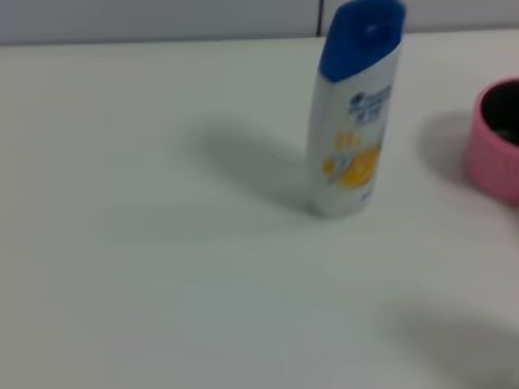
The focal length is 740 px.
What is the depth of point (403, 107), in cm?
65.8
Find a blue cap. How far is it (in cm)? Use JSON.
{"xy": [366, 30], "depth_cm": 43.4}
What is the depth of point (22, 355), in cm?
46.9
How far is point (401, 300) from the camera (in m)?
0.515
